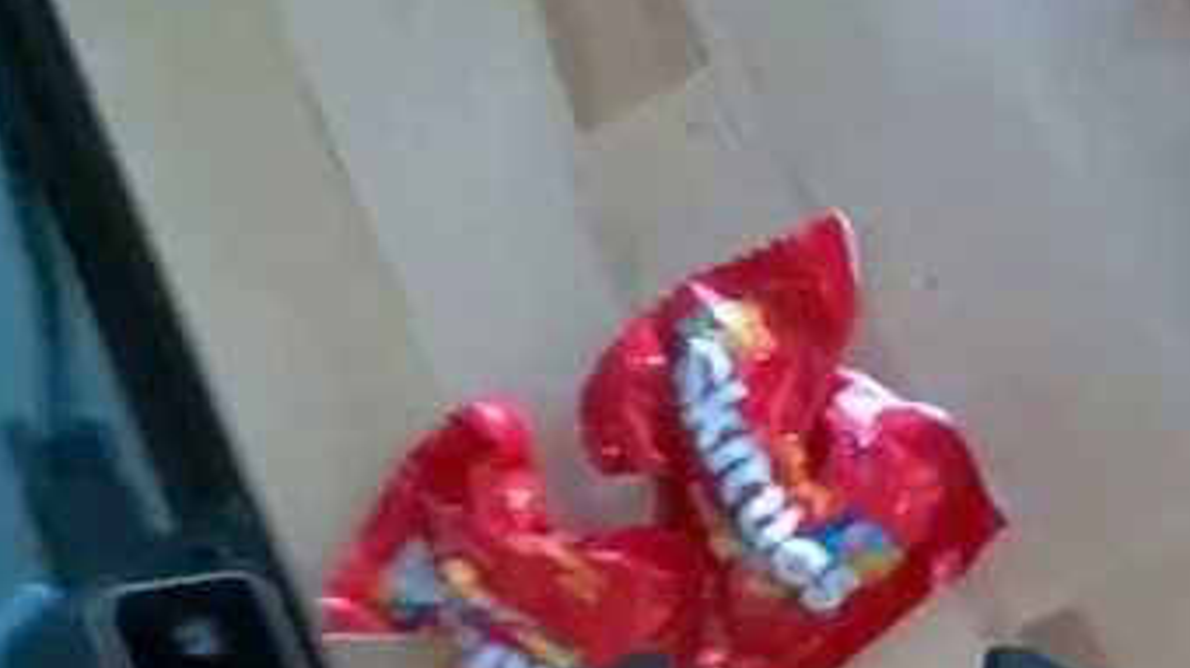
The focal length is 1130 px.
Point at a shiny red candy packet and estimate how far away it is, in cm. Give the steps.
Position in the image: (810, 470)
Edges: (680, 283), (873, 640)
Span in pixels = sqrt((873 - 680)^2 + (640 - 283)^2) = 406 px
Actual span: about 7.5 cm
Distance from the camera = focal length * actual span / span in pixels = 1130 * 7.5 / 406 = 20.9 cm
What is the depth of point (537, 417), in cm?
23.7
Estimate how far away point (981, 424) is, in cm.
21.5
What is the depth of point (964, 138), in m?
0.21
